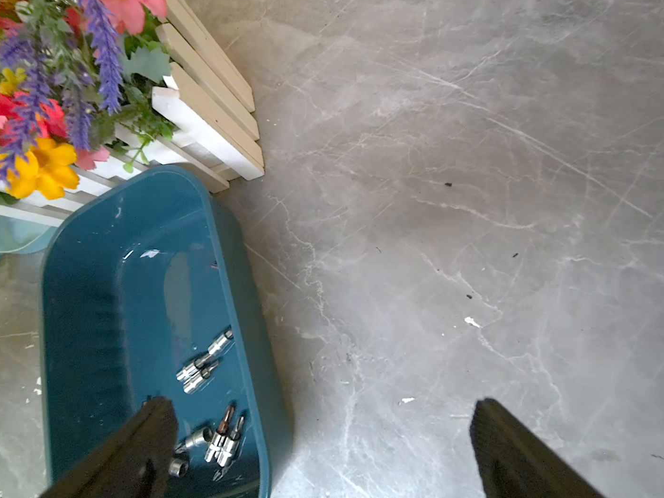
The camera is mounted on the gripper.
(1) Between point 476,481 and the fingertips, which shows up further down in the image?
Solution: Point 476,481
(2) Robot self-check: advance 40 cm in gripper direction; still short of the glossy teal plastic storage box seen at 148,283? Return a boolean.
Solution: False
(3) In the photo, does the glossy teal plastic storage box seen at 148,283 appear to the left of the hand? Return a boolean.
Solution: True
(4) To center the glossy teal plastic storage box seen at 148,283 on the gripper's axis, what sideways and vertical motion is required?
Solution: Left: 16.5 cm / down: 9.0 cm
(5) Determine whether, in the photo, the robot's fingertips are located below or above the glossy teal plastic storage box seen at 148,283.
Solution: Below
